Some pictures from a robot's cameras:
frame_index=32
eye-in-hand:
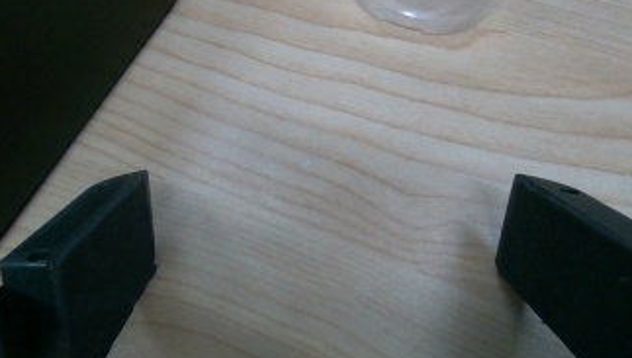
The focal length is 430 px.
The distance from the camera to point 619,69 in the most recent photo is 134 mm.
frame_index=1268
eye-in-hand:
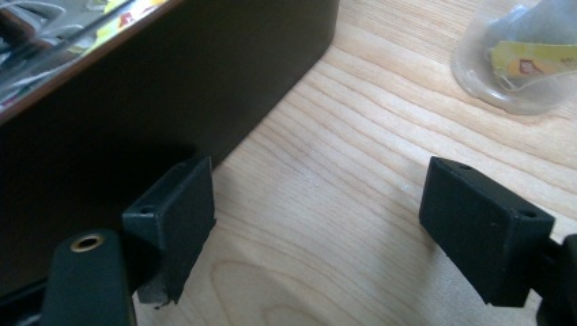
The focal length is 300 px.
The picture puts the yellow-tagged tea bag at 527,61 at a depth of 115 mm.
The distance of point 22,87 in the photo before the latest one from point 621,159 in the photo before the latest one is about 150 mm.
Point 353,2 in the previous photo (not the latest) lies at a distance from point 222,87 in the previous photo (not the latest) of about 54 mm.
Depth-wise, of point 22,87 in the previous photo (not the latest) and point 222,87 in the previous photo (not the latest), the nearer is point 22,87 in the previous photo (not the latest).
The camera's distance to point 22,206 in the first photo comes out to 101 mm.
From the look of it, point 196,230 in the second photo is 74 mm from the camera.
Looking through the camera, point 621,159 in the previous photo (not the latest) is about 119 mm away.
